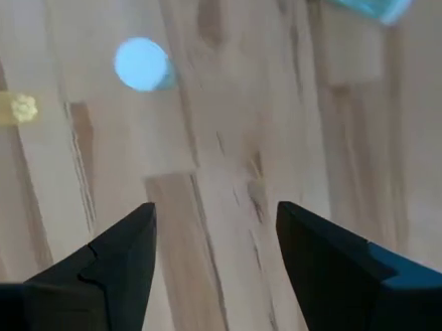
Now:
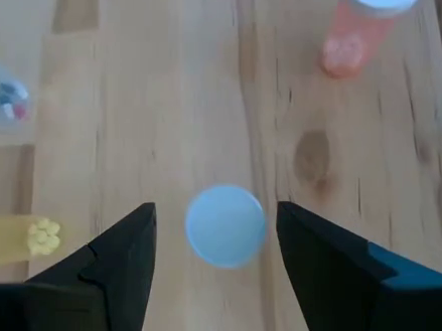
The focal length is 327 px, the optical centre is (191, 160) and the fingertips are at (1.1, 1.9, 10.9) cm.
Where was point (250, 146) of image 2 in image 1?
[163, 17]
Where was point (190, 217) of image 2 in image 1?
[120, 62]
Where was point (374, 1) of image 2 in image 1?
out of view
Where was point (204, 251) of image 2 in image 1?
[133, 80]
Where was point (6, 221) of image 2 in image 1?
out of view
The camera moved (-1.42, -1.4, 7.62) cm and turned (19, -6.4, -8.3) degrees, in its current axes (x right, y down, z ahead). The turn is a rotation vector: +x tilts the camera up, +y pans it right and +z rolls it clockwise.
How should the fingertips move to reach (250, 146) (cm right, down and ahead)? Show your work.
Same point in image 1: (163, 17)
Lens distortion: small
With the camera's turn undone = (163, 17) rotated by (-19, 6.4, 8.3) degrees = (212, 134)
Disparity in x = 212 - 250 = -38 px
Pixels from centre = 212 - 191 = 21 px
Depth = (focal length * move right - pixels from centre * move ahead) / disparity = (327 * (-1.42) - 21 * 7.62) / (-38) = (-464.34 - 160.02) / (-38) = -624.36 / (-38) = 16.4 cm
Right of the camera = (x - centre x) * depth / focal length = (250 - 191) * 16.4 / 327 = 3.0 cm
Down from the camera = (y - centre y) * depth / focal length = (146 - 160) * 16.4 / 327 = -0.7 cm
Offset = (right, down, depth) - fingertips = (3.0, -0.7, 16.4) - (1.1, 1.9, 10.9) = (1.9, -2.6, 5.5) cm
Would closing now pinch that exact spot? no
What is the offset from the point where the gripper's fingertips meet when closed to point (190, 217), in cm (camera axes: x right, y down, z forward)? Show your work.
Same point in image 1: (120, 62)
Lens distortion: small
With the camera's turn undone = (120, 62) rotated by (-19, 6.4, 8.3) degrees = (166, 168)
Disparity in y = 168 - 217 = -49 px
Pixels from centre = 168 - 160 = 8 px
Depth = (focal length * move down - pixels from centre * move ahead) / disparity = (327 * (-1.4) - 8 * 7.62) / (-49) = (-457.8 - 60.96) / (-49) = -518.76 / (-49) = 10.6 cm
Right of the camera = (x - centre x) * depth / focal length = (190 - 191) * 10.6 / 327 = 0.0 cm
Down from the camera = (y - centre y) * depth / focal length = (217 - 160) * 10.6 / 327 = 1.8 cm
Offset = (right, down, depth) - fingertips = (0.0, 1.8, 10.6) - (1.1, 1.9, 10.9) = (-1.1, -0.1, -0.3) cm
Would closing now pinch that exact spot? yes
